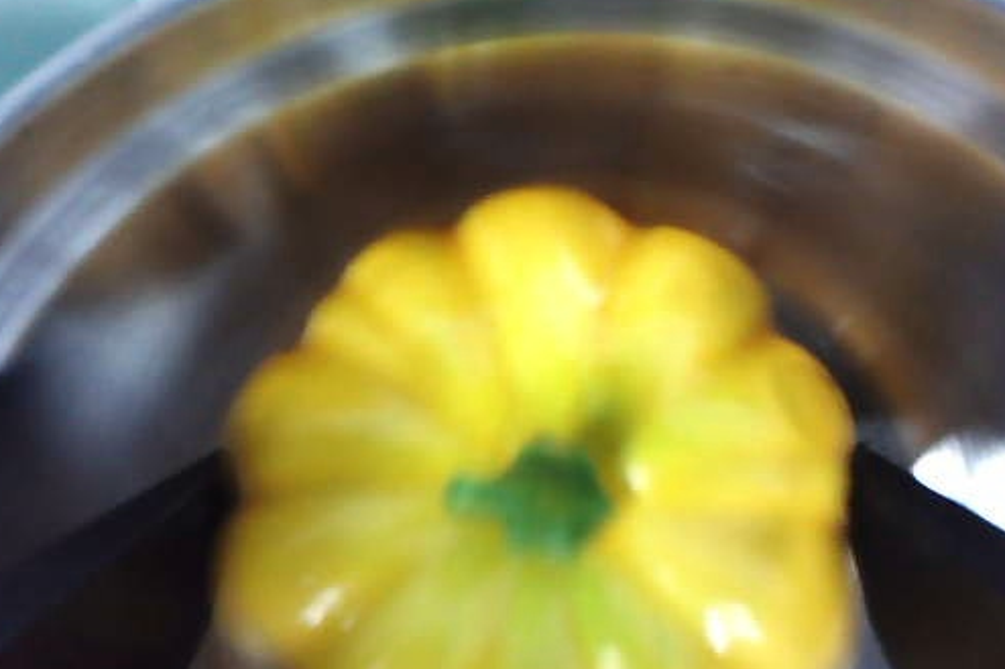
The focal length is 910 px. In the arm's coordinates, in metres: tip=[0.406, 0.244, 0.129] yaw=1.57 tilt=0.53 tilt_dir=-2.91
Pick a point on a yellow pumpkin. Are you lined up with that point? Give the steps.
Yellow pumpkin: pixel (544, 476)
Going straight down, the gripper lands at: (546, 479)
Error right in the picture ≈ 0.004 m
Error up in the picture ≈ 0.003 m
Picture right, in the arm's axes = (cos(yaw), sin(yaw)) = (cos(1.57), sin(1.57)) = (0.001, 1.000)
Picture up, in the arm's axes = (-sin(yaw), cos(yaw)) = (-1.000, 0.001)
Move = error right × picture right + error up × picture up = 0.004 × (0.001, 1.000) + 0.003 × (-1.000, 0.001) = (-0.003, 0.004) m
New position = tip + move = (0.406, 0.244) + (-0.003, 0.004) = (0.403, 0.248) m
Length of the move = √((-0.003)² + 0.004²) = 0.005 m
Lined up (within 0.02 m)? 0.005 < 0.02, so yes
